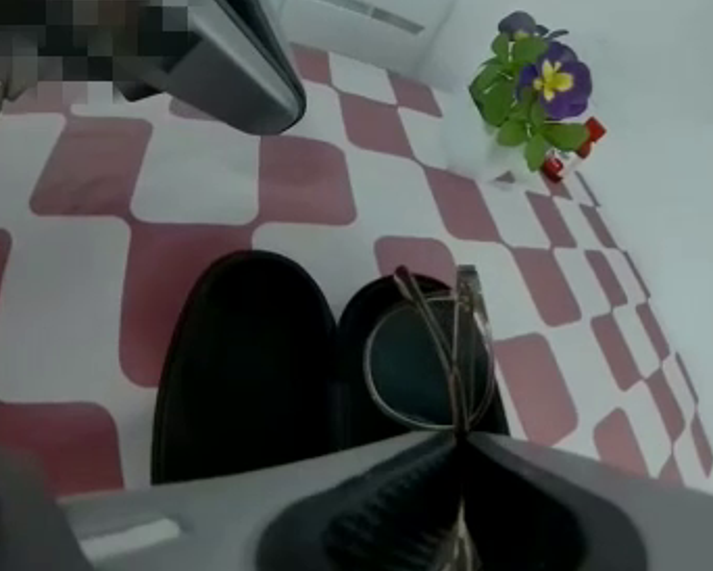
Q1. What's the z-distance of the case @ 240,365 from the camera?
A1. 14.5 centimeters.

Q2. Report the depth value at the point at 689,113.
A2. 25.7 centimeters.

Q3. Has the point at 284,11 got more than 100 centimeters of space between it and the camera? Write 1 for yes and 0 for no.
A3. 0

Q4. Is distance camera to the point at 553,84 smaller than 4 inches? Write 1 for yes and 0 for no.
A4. 0

